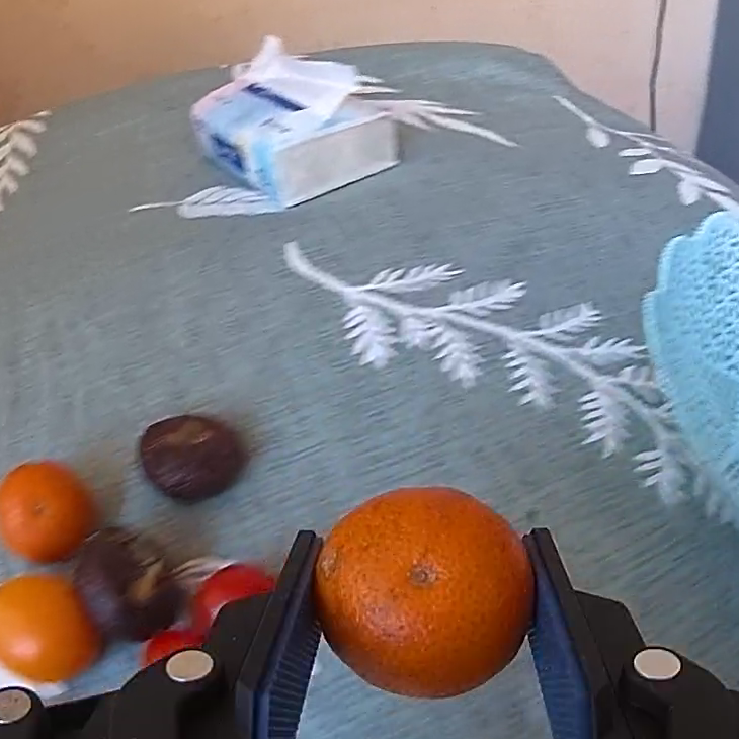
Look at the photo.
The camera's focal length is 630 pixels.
<question>How wide does the small orange fruit at (426, 589) measure?</question>
<answer>That'd be about 1.5 inches.</answer>
<question>If you stretched a string from the brown fruit at (195, 457) straight to the tissue box at (257, 133), how long would it be?</question>
<answer>It comes to 8.8 inches.</answer>
